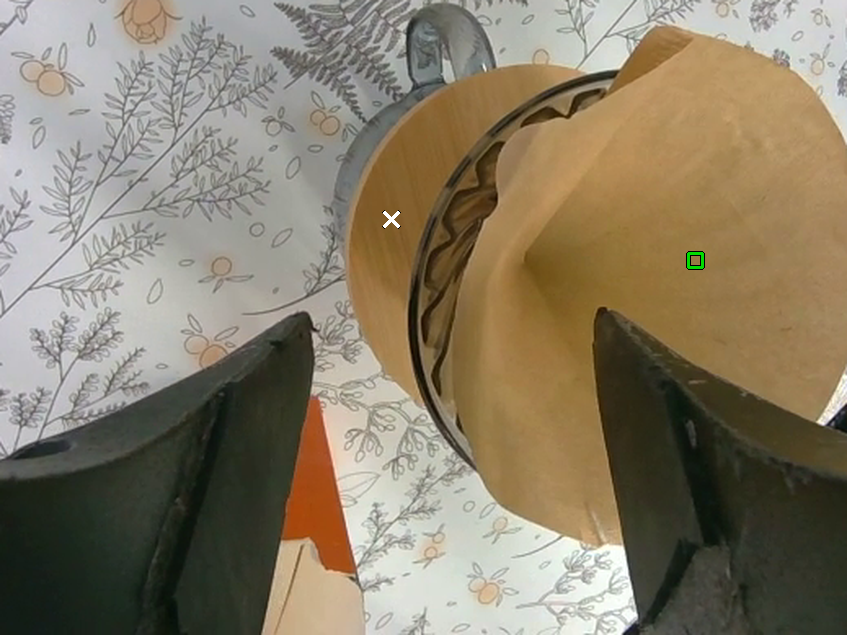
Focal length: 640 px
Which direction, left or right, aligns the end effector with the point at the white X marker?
left
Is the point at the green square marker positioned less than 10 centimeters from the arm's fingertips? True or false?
True
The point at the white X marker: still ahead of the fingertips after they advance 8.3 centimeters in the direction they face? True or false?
False
